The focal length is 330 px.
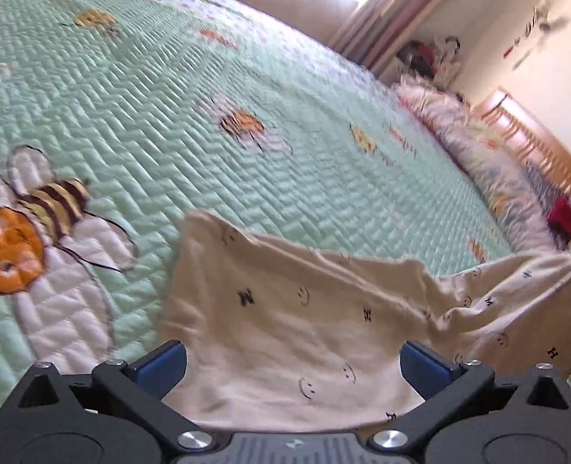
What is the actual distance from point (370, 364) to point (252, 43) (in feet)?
2.696

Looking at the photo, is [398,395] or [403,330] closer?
[398,395]

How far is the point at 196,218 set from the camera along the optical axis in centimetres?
24.7

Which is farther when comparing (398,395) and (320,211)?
(320,211)

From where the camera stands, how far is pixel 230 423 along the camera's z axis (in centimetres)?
16.4

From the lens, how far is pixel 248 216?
30.1 centimetres

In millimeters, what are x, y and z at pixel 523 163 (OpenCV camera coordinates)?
(1052, -334, 1185)

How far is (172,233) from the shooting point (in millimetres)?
238

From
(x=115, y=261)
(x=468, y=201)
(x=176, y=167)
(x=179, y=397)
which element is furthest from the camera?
(x=468, y=201)

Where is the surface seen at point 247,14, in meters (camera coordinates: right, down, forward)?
(-0.156, -0.880, 1.122)

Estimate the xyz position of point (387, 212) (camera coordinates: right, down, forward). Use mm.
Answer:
(154, -31, 488)

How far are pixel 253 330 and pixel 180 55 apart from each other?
1.560ft

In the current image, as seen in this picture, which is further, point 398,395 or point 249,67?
point 249,67

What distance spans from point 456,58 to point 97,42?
2.781m

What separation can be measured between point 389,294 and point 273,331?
0.151m

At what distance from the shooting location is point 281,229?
31.4 cm

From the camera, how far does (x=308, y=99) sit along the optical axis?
659 mm

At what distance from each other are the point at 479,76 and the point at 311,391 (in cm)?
274.2

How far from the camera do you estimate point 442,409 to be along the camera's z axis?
66mm

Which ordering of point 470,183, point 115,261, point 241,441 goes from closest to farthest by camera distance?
point 241,441 → point 115,261 → point 470,183

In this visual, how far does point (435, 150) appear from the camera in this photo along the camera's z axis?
1174 millimetres

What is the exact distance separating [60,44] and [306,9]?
7.643ft

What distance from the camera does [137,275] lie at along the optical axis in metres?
0.199
